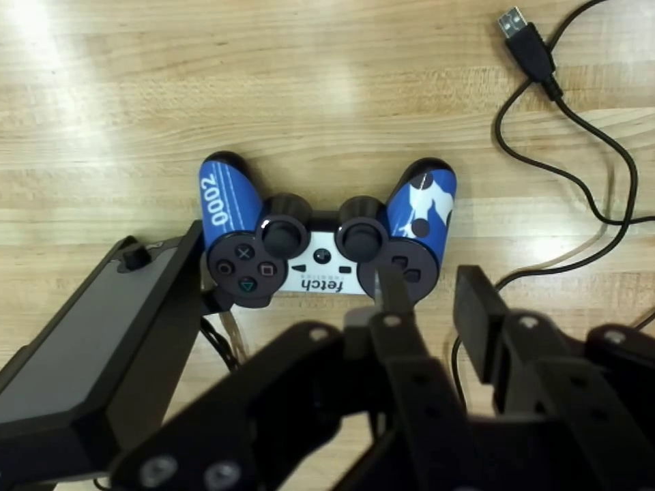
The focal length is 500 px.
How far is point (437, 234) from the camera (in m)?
0.280
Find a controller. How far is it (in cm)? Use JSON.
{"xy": [282, 247], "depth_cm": 27.5}
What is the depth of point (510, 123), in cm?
29.8
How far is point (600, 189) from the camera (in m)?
0.310
